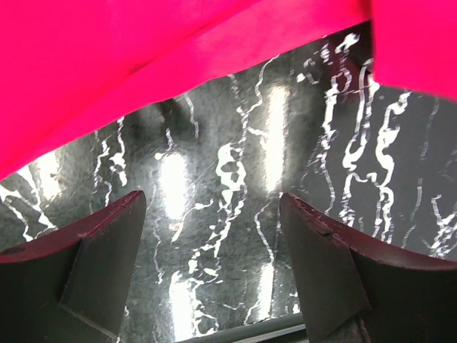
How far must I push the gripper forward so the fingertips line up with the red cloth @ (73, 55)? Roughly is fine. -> 10 cm
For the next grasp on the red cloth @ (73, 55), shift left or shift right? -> left
